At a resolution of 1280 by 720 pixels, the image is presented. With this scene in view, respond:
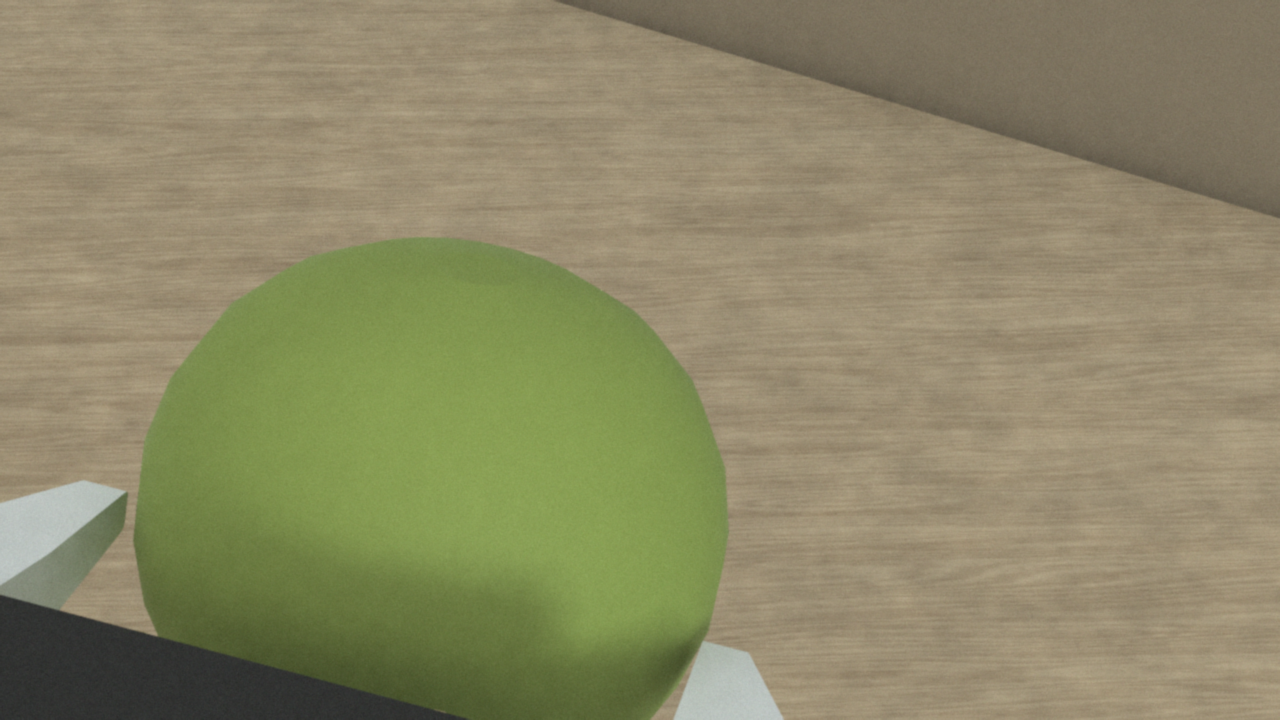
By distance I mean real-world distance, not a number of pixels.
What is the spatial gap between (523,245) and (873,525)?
1.848ft

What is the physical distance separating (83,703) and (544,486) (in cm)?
6.8

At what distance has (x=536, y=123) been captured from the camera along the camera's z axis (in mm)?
2642

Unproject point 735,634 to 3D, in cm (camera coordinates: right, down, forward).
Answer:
(7.9, 22.8, 193.5)

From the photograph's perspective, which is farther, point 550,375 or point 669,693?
point 669,693

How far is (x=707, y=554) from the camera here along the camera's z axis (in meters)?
0.302

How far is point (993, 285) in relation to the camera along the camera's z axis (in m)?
2.377

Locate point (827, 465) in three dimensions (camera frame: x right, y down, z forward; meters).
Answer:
(0.171, 0.096, 2.126)

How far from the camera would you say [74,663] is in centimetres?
24.0

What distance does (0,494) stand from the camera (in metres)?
2.076

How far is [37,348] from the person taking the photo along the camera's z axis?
2264 mm

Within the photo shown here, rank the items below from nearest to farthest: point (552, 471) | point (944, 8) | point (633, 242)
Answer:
point (552, 471), point (633, 242), point (944, 8)

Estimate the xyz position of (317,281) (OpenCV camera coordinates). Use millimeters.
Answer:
(-42, -10, 300)

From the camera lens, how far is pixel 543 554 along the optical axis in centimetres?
28.1

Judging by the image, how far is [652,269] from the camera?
7.854ft

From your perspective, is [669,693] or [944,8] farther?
[944,8]

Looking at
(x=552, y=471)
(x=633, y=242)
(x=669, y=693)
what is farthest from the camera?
(x=633, y=242)

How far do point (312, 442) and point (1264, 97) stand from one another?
227.8 cm

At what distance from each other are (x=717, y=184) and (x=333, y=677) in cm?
226.9

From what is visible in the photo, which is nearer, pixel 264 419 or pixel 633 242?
pixel 264 419

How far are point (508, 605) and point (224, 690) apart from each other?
48 millimetres

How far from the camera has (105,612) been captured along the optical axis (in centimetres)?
194.8

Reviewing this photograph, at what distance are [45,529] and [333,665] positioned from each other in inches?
1.70
